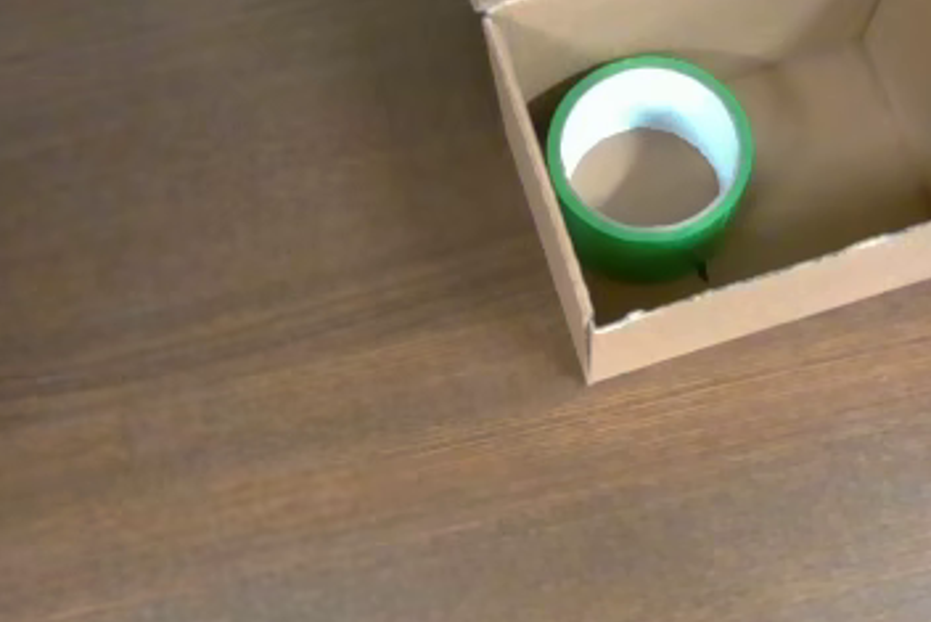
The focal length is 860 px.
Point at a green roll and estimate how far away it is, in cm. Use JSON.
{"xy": [659, 93], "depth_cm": 39.3}
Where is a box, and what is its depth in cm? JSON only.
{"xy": [866, 48], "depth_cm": 43.7}
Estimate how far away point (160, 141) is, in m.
0.452
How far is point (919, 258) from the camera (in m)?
0.365
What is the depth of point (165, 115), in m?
0.455
